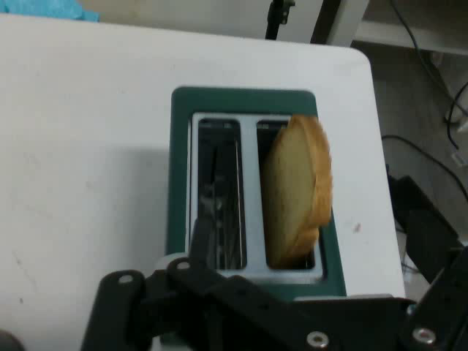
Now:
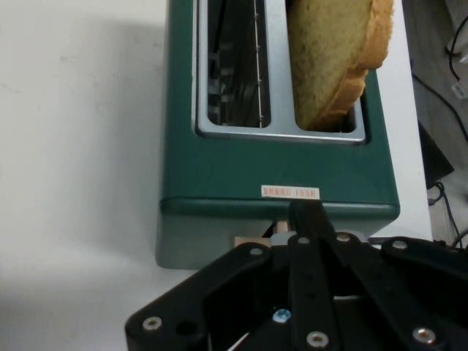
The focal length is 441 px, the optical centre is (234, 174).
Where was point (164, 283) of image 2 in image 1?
out of view
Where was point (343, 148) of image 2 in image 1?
[304, 286]
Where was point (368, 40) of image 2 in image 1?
[313, 210]
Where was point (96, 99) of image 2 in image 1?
[116, 216]
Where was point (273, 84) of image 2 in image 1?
[249, 233]
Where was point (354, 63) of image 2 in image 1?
[307, 224]
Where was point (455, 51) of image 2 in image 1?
[452, 120]
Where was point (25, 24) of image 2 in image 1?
[58, 155]
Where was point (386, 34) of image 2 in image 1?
[328, 204]
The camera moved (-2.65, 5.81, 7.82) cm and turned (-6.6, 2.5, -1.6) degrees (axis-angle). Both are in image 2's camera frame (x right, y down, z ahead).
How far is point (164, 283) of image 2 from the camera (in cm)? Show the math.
Match in image 1: out of view, so can't triangulate
Estimated depth ≈ 37.0 cm
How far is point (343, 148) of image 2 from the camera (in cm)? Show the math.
Match in image 1: (304, 286)
Lens distortion: small
Without the rotation = (304, 286) rotated by (6.6, -2.5, 1.6) degrees = (281, 234)
Parallax in y = 234 - 148 = 86 px
Pixels from centre = 234 - 174 = 60 px
Depth = (focal length * move down - pixels from centre * move ahead) / parallax = (441 * 5.81 - 60 * 7.82) / 86 = (2562.21 - 469.2) / 86 = 2093.01 / 86 = 24.3 cm
